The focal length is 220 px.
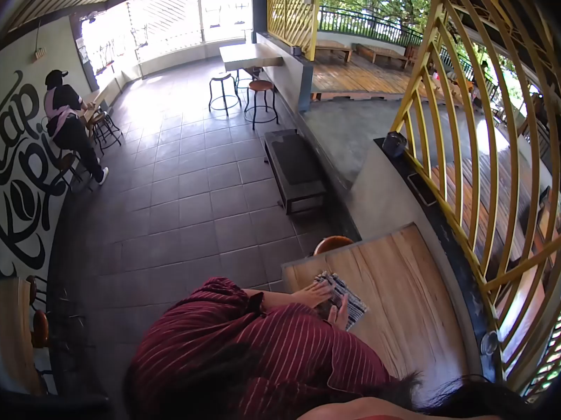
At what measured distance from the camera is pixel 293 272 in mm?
701

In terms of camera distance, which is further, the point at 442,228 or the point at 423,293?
the point at 442,228

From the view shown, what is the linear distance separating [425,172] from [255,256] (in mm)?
1225

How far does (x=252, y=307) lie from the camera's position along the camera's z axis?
30.9 centimetres

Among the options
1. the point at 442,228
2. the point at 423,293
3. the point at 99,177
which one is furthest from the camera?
the point at 99,177

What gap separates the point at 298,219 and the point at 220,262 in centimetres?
70.8

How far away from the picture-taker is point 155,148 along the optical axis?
7.284 feet

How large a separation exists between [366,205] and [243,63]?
186.7 centimetres

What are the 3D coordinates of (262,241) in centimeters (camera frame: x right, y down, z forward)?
(-13.5, 24.0, 160.1)

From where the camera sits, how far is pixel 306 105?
1.92 meters

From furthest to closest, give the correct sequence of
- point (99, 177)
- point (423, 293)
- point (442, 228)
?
point (99, 177), point (442, 228), point (423, 293)

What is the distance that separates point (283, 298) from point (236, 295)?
0.22 m

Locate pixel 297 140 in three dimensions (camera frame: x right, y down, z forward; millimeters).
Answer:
(162, -641, 1918)

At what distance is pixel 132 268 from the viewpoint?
138.0 cm

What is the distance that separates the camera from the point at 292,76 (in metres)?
1.80

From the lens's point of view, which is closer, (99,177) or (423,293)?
(423,293)

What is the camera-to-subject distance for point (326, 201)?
5.683 feet

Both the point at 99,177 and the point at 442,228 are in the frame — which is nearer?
the point at 442,228

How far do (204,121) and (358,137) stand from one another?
76.58 inches

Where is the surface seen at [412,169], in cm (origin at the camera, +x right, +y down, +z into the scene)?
(64.7, -19.4, 89.9)

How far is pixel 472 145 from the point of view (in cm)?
54.7

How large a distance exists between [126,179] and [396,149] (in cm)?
250.7

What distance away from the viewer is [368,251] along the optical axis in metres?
0.75
